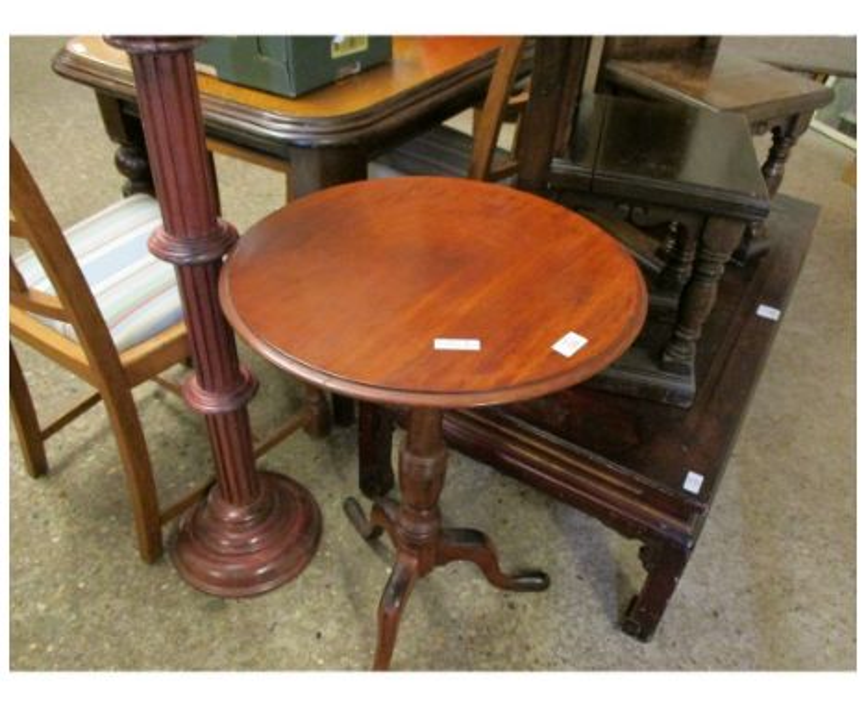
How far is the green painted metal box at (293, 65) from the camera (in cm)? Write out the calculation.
Endpoints: (195, 61), (390, 61)
Real size ≈ 37.4 cm
Size in pixels = 390 - 195 = 195 px
Focal length ≈ 680 px
Distance from the camera = focal length * real size / size in pixels = 680 * 37.4 / 195 = 130.4 cm
